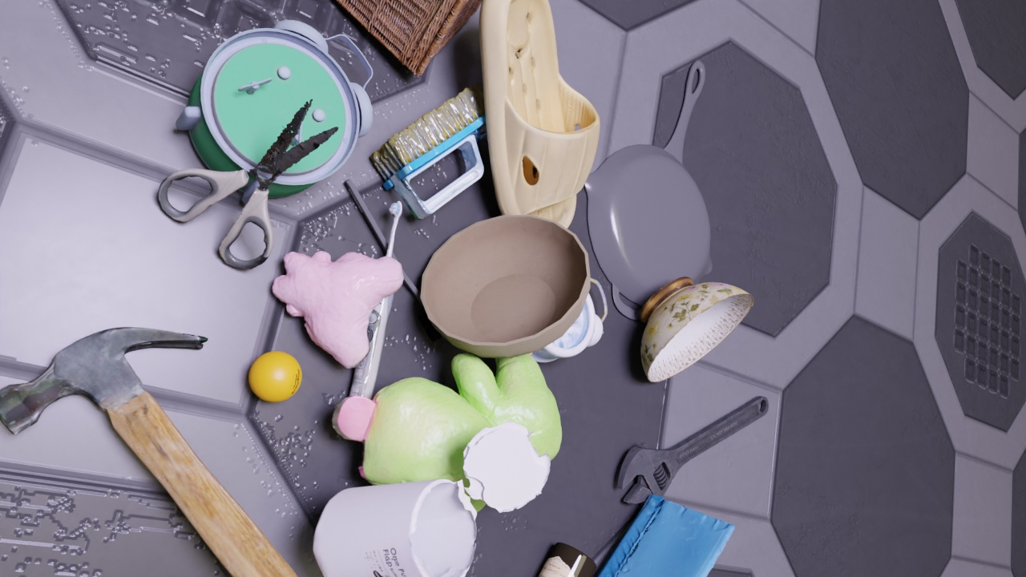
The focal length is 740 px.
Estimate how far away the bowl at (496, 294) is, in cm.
66.6
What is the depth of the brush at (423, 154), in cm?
68.2
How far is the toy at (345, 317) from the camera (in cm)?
60.6
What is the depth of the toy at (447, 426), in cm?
63.8
